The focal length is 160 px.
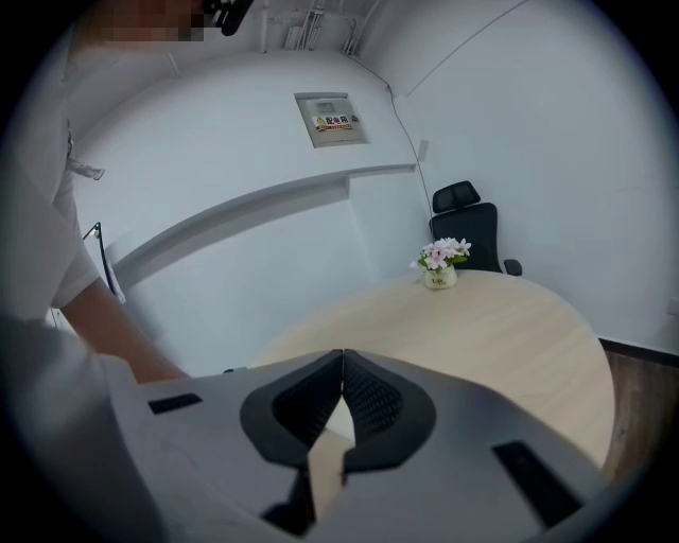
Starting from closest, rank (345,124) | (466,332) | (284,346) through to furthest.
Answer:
(466,332), (284,346), (345,124)

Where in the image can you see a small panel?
[331,119]

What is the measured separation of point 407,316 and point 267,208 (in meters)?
1.01

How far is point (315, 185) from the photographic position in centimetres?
103.6

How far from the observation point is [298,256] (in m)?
1.03

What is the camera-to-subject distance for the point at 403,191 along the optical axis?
1.19 m

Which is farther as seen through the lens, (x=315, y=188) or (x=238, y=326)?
(x=315, y=188)

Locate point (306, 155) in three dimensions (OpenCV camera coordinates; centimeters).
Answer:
(-22.9, -75.6, 89.0)

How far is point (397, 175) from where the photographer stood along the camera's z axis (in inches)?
45.78

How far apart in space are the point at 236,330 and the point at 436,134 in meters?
2.07

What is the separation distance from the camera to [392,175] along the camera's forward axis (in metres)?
1.15

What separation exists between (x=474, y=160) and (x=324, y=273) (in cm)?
135.2

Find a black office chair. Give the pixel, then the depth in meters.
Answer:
(467, 223), 0.957 meters

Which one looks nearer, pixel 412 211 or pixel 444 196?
pixel 444 196

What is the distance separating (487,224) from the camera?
847 mm

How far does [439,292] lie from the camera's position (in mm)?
533

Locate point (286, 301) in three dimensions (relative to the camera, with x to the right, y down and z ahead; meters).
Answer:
(-0.357, 0.195, 1.008)

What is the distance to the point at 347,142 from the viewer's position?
1.02 m

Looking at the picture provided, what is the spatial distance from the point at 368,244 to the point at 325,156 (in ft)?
2.24
